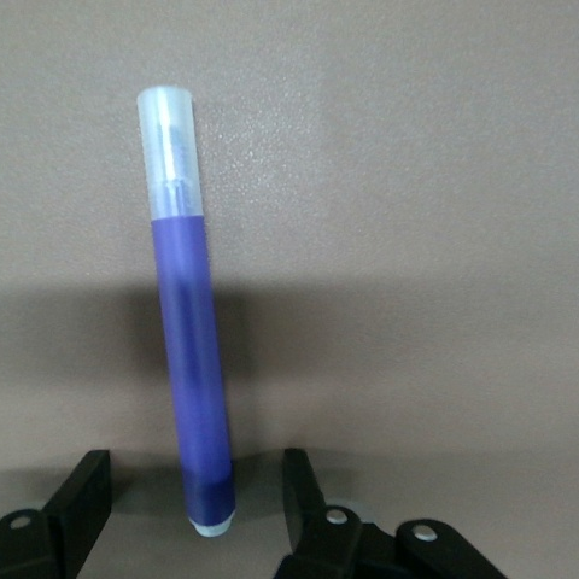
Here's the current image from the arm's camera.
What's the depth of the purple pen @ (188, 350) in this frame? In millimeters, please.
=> 129mm
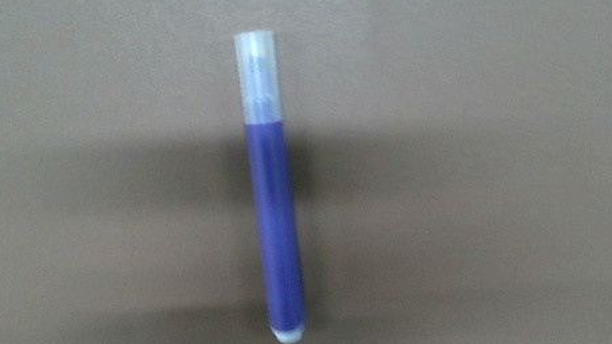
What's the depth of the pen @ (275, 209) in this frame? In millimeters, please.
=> 216mm
